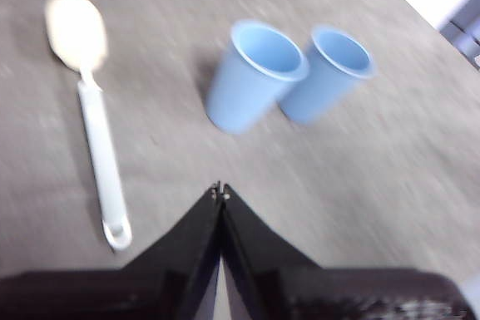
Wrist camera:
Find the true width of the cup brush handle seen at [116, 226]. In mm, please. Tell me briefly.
The breadth of the cup brush handle seen at [116, 226] is about 19 millimetres.
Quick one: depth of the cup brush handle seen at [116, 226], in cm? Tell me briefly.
The distance between the lens and the cup brush handle seen at [116, 226] is 30.6 centimetres.
